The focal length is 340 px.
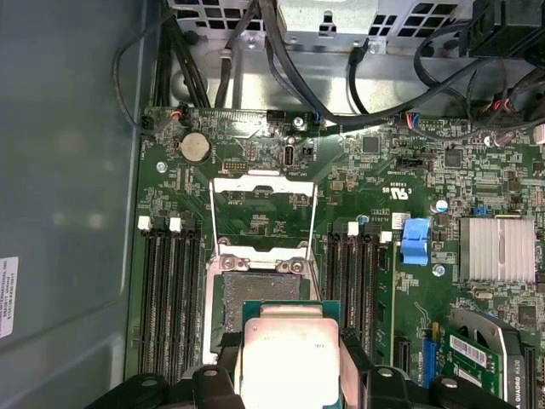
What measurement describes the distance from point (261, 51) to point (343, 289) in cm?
18.6

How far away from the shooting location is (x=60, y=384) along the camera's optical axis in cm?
16.3

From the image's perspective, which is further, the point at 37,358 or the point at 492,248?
the point at 492,248

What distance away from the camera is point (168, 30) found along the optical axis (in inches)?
9.79

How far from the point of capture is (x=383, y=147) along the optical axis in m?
0.237

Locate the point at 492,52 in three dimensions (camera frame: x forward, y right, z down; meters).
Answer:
(0.190, 0.126, -0.088)

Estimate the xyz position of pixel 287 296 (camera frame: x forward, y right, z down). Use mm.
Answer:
(227, 11, 59)

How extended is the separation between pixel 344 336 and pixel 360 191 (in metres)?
0.117

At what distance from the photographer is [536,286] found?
0.748 feet

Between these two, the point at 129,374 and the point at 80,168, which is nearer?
the point at 80,168

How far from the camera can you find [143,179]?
9.32 inches

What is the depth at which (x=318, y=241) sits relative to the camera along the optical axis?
0.762 feet

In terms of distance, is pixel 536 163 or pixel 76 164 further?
pixel 536 163

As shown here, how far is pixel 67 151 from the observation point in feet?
0.516

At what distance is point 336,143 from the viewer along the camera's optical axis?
0.238 meters

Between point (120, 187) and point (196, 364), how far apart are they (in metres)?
0.127

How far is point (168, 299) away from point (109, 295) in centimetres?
3.8

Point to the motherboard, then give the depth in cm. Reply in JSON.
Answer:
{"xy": [375, 170], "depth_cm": 23.6}

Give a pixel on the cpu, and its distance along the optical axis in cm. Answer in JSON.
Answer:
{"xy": [289, 359], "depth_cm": 14.3}
